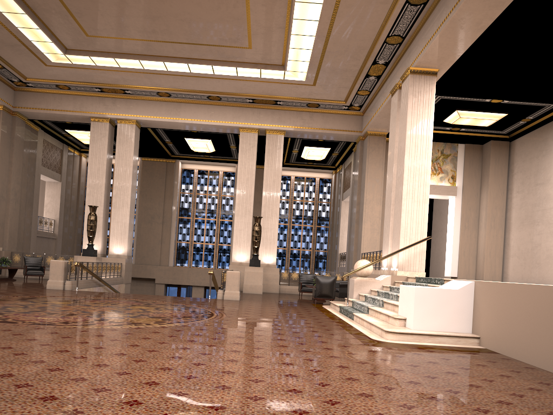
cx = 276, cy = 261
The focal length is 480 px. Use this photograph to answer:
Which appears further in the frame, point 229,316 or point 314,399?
point 229,316

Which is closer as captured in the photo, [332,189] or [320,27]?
[320,27]

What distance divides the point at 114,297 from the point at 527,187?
47.1ft

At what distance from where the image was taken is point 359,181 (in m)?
18.7

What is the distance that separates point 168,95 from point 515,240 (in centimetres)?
1403

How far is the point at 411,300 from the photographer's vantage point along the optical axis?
7481 mm

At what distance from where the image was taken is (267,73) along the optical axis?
1558 cm

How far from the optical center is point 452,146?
745 inches

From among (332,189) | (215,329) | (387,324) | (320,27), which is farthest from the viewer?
(332,189)

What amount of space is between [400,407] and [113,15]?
1310 cm

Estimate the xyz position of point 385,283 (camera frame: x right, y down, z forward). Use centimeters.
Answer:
(281, 56, 1222)

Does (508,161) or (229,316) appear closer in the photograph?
(229,316)

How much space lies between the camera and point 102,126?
18.5m

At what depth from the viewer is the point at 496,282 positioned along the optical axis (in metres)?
6.71

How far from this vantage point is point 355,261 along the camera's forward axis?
18.7 meters

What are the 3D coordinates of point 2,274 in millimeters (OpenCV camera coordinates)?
(-10402, 458, 18057)

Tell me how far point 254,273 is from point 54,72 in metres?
9.93

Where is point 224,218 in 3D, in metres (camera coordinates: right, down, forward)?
(-2.84, -2.37, 25.91)

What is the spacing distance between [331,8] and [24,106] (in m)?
12.9

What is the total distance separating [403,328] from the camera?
749 centimetres

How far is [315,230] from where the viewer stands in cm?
2603

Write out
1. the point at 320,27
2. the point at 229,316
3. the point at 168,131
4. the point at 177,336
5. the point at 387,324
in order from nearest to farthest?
the point at 177,336 < the point at 387,324 < the point at 229,316 < the point at 320,27 < the point at 168,131

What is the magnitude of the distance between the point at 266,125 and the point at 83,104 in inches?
278
